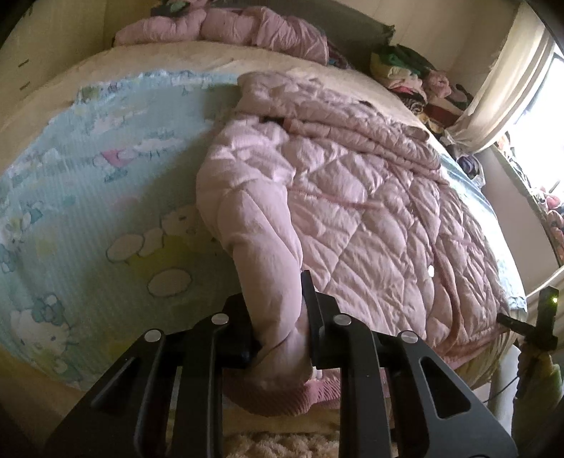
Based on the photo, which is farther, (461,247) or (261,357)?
(461,247)

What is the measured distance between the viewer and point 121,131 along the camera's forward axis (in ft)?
0.800

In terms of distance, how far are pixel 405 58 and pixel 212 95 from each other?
1764 mm

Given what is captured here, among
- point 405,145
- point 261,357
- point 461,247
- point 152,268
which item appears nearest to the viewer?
point 261,357

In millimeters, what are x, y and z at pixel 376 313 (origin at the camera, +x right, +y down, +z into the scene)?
(79, 71, 163)

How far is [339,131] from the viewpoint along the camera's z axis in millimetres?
323

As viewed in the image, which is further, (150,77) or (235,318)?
(150,77)

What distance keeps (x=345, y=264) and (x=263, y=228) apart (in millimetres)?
102

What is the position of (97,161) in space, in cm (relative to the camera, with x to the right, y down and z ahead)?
(-23.7, -8.5, 19.8)

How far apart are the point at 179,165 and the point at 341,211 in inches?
7.53

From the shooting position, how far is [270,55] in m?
0.871

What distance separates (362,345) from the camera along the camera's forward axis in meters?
0.062

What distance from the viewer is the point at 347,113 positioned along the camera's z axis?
31.3 centimetres

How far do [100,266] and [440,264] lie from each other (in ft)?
1.208

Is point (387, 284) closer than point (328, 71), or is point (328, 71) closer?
point (387, 284)

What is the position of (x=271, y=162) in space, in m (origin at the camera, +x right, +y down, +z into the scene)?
(-0.011, -0.072, 0.232)

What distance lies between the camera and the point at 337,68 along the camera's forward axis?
113.0 centimetres

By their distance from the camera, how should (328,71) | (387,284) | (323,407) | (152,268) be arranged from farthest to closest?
(328,71)
(387,284)
(152,268)
(323,407)

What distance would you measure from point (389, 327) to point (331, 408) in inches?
3.30

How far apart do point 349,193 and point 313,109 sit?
15.4cm

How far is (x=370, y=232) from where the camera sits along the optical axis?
0.688ft

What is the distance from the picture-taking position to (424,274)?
0.676ft

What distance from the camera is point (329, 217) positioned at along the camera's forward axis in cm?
20.5
